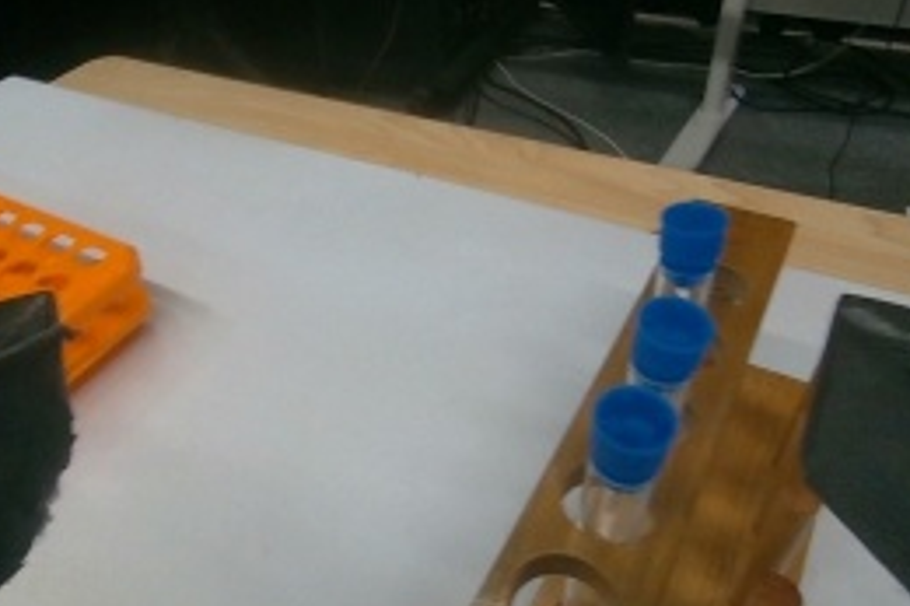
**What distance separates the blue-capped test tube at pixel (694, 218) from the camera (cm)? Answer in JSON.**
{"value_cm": 19.8}

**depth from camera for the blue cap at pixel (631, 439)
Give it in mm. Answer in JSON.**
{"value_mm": 153}

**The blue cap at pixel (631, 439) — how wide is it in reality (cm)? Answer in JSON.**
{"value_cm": 1.6}

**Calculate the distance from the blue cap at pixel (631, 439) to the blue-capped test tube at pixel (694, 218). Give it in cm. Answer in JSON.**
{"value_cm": 7.4}

